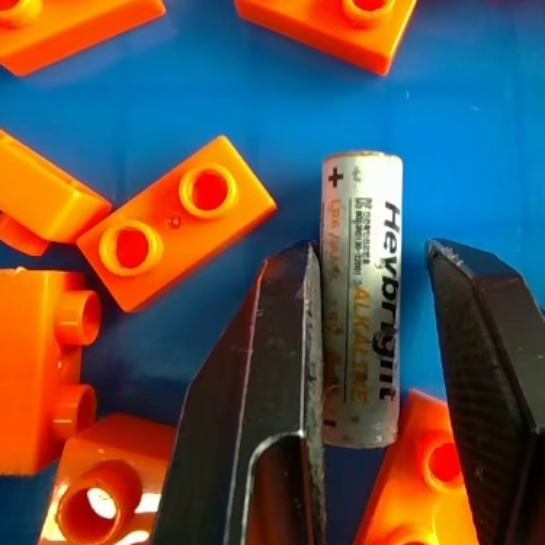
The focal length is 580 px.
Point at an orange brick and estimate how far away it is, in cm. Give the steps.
Position in the image: (3, 397)
Endpoints: (1, 473), (12, 269)
Span in the image = sqrt((12 - 1)^2 + (473 - 269)^2) = 204 px
Actual span: about 3.2 cm
Depth = focal length * actual span / span in the image = 580 * 3.2 / 204 = 9.1 cm
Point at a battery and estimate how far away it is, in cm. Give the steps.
Position in the image: (362, 182)
Endpoints: (357, 447), (362, 152)
Span in the image = sqrt((362 - 357)^2 + (447 - 152)^2) = 295 px
Actual span: about 4.8 cm
Depth = focal length * actual span / span in the image = 580 * 4.8 / 295 = 9.4 cm
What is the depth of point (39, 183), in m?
0.10
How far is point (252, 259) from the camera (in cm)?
11.0
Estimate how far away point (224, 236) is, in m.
0.10
